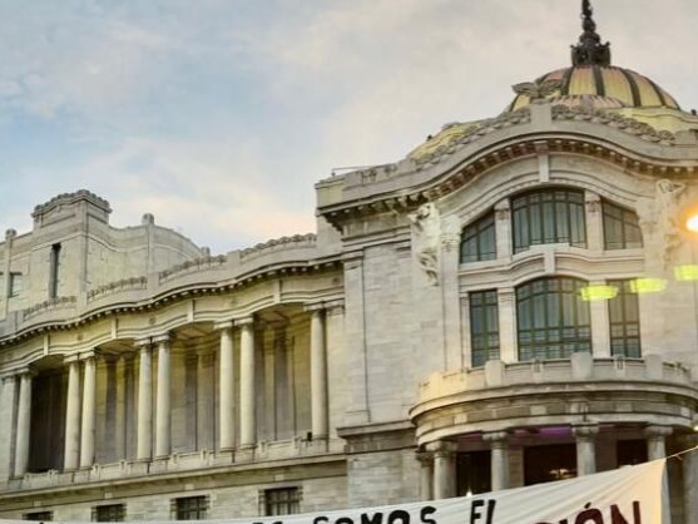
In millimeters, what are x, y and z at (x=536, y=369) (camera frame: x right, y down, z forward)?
(6538, 3730, 39299)

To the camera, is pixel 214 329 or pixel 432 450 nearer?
pixel 432 450

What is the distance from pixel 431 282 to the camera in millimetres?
45701

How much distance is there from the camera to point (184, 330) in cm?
5971

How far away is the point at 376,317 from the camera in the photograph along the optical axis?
156ft

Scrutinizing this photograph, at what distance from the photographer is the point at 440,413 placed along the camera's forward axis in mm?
40862

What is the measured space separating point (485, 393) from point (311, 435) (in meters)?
15.2

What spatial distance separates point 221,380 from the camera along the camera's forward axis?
2250 inches

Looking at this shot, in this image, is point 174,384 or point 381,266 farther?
point 174,384

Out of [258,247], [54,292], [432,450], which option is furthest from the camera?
[54,292]

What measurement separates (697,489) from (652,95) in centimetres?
2792

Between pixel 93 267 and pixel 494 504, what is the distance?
66892 mm

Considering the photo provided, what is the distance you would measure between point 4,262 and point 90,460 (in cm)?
2430

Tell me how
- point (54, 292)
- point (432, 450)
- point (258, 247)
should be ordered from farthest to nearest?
point (54, 292) → point (258, 247) → point (432, 450)

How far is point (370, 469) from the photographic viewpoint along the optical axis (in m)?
46.1

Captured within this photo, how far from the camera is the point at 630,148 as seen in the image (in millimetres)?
43212

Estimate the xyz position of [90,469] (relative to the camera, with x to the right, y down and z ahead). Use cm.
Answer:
(-1313, 1064, 6006)

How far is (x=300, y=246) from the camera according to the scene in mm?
54999

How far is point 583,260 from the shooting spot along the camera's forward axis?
4320 cm

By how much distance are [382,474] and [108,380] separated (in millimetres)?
24979

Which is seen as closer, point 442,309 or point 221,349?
point 442,309

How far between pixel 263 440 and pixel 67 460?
12917mm

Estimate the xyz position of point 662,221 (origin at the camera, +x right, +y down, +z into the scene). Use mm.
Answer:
(12020, -1569, 42978)
